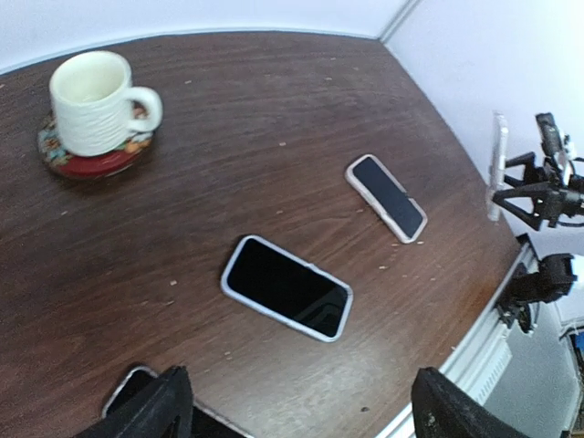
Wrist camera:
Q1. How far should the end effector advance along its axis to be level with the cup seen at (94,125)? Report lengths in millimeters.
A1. roughly 219 millimeters

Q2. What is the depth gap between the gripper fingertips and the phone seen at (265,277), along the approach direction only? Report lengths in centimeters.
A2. roughly 22.3 centimeters

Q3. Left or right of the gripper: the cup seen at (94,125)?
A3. left

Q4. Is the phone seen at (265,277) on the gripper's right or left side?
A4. left

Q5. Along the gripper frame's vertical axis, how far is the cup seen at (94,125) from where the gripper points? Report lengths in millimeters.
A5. up by 78 millimeters

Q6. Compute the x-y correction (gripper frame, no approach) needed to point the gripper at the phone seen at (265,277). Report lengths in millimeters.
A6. left by 43 millimeters / down by 103 millimeters

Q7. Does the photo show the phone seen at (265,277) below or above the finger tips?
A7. above

